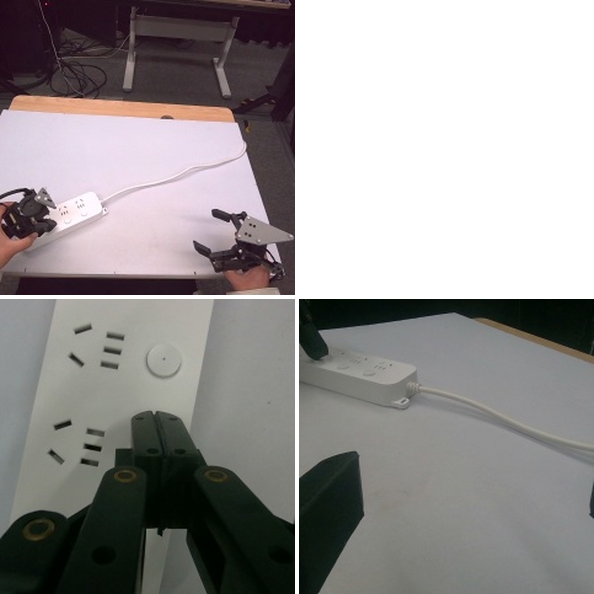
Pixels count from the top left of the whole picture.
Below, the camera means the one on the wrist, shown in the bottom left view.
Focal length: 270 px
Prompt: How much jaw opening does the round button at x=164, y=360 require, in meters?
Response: Approximately 0.015m.

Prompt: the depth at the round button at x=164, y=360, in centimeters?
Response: It's about 11.8cm away.

